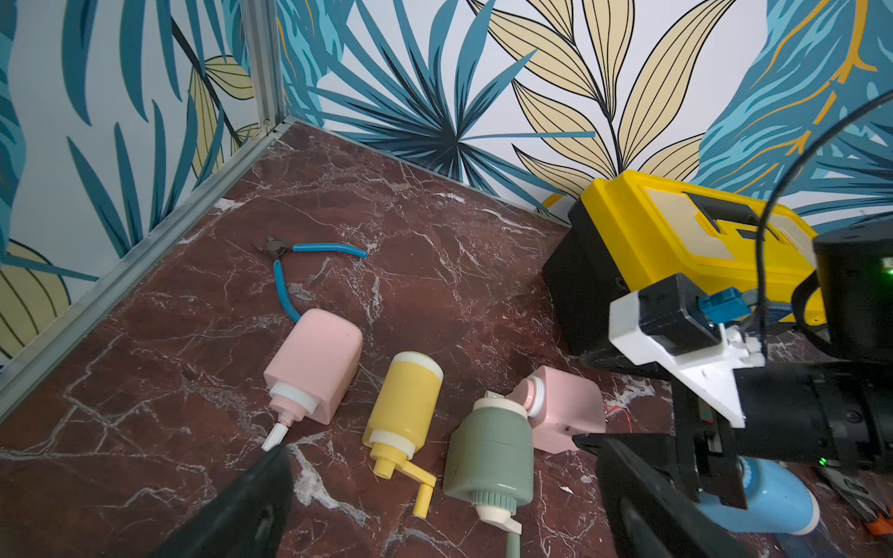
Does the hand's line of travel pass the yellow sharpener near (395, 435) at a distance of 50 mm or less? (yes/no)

no

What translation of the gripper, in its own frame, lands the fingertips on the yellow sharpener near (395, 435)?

37 mm to the left; 112 mm down; 93 mm forward

